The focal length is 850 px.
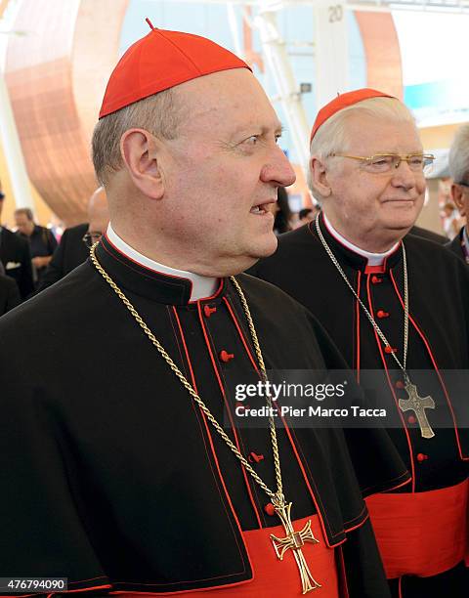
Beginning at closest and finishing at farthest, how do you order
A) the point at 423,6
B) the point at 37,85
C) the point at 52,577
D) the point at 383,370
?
the point at 52,577 → the point at 383,370 → the point at 423,6 → the point at 37,85

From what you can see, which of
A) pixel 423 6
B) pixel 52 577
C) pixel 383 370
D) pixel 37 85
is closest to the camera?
pixel 52 577

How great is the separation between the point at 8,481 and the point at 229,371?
19.9 inches

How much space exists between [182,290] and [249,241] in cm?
19

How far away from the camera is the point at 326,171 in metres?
2.76

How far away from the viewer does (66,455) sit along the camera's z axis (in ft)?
5.30

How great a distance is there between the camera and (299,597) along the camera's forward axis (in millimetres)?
1698

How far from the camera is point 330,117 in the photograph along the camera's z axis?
2803 mm

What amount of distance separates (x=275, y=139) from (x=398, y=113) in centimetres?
103

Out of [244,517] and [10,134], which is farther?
[10,134]

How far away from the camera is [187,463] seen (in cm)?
166

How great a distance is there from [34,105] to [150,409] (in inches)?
573

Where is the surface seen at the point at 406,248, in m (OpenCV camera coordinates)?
(0.57, -0.17, 2.84)

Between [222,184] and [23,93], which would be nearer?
[222,184]

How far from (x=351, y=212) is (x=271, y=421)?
104 cm

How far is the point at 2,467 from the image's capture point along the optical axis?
61.8 inches

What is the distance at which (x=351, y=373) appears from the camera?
2199 mm

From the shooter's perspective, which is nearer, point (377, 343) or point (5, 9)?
point (377, 343)

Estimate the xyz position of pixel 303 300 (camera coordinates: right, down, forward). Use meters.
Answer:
(0.22, 0.00, 2.74)

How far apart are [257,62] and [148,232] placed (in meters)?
14.8

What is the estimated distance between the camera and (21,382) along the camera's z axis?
5.28 feet

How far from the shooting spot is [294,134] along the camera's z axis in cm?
1347

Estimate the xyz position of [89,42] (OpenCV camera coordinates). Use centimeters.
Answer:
(-241, -426, 1418)
